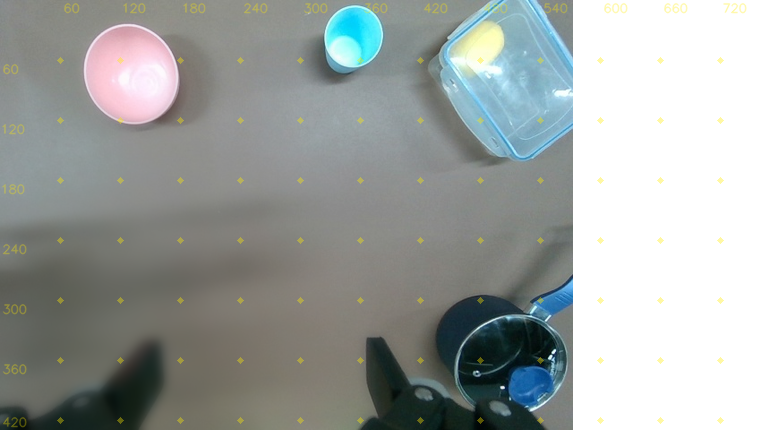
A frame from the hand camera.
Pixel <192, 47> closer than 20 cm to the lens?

no

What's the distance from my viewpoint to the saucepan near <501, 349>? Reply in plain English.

Close to 58.0 cm.

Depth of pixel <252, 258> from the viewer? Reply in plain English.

Its depth is about 58.6 cm.

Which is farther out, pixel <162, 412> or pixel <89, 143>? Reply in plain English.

Pixel <162, 412> is further.

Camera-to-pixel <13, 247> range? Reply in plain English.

Approximately 58.7 cm.

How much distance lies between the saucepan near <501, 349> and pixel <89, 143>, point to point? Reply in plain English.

The distance is about 76.3 cm.

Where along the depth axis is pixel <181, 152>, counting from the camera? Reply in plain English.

Roughly 55.6 cm from the viewpoint.

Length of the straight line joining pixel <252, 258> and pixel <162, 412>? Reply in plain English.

Close to 34.8 cm.

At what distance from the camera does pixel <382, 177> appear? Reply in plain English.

Its depth is about 55.9 cm.

